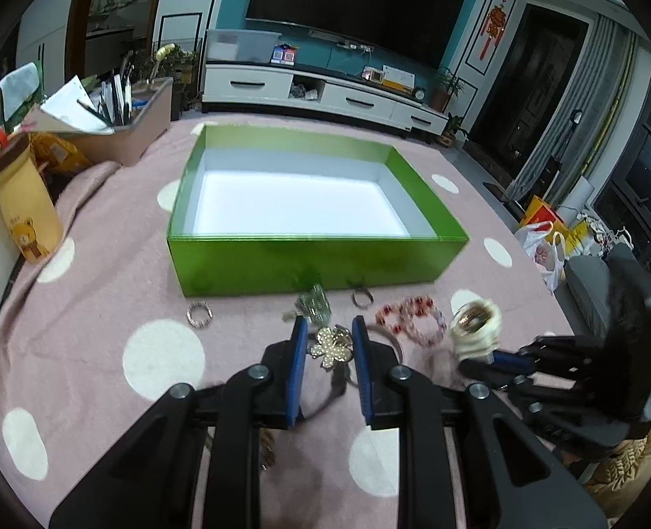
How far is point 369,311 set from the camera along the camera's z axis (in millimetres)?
245

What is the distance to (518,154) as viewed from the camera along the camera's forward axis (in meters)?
2.002

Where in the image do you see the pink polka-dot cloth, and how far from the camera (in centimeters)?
(117, 285), 18.4 centimeters

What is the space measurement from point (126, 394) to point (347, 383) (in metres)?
0.178

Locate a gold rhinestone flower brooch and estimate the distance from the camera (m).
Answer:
(331, 348), 0.117 m

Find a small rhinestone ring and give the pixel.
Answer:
(200, 314)

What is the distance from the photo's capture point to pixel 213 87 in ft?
4.293

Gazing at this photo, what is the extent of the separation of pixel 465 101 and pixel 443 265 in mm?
2769

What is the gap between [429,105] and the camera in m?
1.964

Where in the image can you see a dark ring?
[362,299]

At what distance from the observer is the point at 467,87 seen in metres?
1.884

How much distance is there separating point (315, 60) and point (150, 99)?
1.868 m

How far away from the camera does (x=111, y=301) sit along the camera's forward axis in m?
0.173

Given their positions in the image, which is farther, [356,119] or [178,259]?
[356,119]

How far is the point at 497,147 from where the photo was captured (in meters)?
2.236

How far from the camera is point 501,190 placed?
201.3cm

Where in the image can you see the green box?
(320, 264)

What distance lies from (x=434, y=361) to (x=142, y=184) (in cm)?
41.0

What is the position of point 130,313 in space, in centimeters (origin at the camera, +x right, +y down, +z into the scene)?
(-16.8, 4.4, 17.4)

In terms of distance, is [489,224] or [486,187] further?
[486,187]

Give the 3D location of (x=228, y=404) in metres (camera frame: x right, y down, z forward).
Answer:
(-0.028, 0.041, 0.064)

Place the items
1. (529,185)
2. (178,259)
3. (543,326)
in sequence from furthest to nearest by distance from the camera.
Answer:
1. (529,185)
2. (543,326)
3. (178,259)
